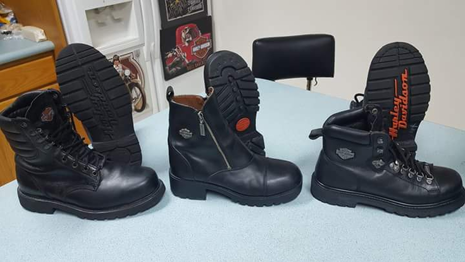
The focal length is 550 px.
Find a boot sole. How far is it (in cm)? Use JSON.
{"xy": [91, 213], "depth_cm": 128.7}
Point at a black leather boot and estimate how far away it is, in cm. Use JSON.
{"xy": [221, 157], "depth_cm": 130.9}
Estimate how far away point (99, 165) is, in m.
1.309
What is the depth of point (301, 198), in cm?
133.9
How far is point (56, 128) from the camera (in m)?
1.286
